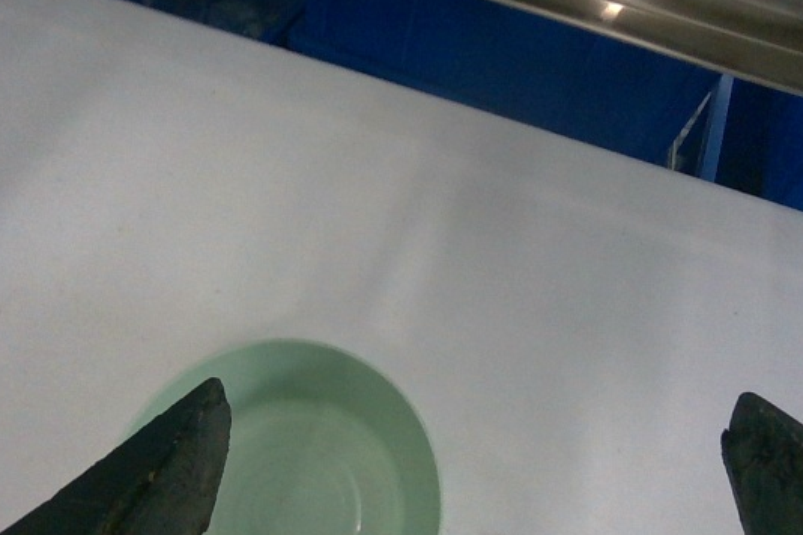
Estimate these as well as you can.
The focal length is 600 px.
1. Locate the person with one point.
I'd need a view that shows the person, and this one doesn't.
2. Give a pixel on a bowl, and its distance along the optical axis in millimetres.
(316,480), 262 mm
